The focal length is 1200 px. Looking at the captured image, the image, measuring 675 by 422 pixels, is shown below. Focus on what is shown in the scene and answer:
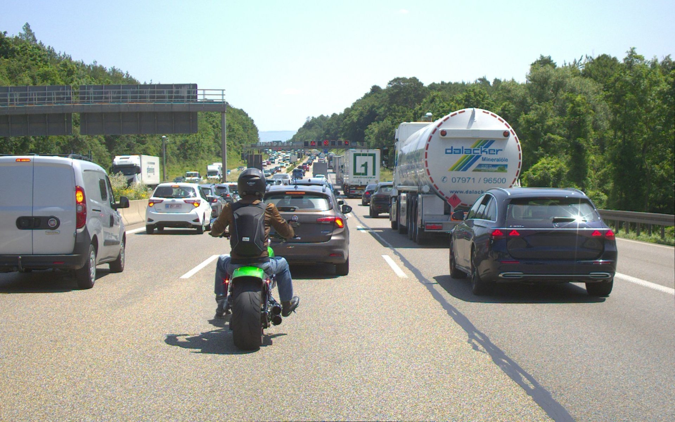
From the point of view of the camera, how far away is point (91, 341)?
11615mm

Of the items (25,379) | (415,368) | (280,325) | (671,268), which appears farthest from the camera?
(671,268)

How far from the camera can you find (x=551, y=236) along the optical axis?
15292 millimetres

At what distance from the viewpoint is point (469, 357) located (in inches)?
426

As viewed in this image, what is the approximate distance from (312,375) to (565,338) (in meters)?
3.36

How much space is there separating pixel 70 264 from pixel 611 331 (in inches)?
284

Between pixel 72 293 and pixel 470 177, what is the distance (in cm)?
1426

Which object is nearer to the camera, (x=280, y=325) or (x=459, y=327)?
(x=280, y=325)

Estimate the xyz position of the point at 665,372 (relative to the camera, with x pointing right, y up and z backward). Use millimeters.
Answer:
(2714, -1356, -9893)

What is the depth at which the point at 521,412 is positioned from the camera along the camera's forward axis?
8.10 m

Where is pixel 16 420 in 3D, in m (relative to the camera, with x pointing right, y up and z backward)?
(-2.06, -1.37, -7.78)

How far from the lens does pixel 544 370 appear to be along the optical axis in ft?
32.9

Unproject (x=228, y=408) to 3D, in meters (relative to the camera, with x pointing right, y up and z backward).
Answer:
(-0.73, -1.37, -8.22)

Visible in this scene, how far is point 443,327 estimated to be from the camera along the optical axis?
1290 cm

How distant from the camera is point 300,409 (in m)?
8.18

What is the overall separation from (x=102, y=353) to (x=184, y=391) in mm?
2305

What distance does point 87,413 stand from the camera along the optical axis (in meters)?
8.02

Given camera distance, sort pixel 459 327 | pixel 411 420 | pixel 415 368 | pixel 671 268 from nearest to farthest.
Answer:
1. pixel 411 420
2. pixel 415 368
3. pixel 459 327
4. pixel 671 268

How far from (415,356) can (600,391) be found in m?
2.18

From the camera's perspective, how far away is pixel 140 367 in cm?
1001

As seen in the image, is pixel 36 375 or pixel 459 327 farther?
pixel 459 327

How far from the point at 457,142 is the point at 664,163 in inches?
2147

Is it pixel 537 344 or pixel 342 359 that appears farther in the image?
pixel 537 344
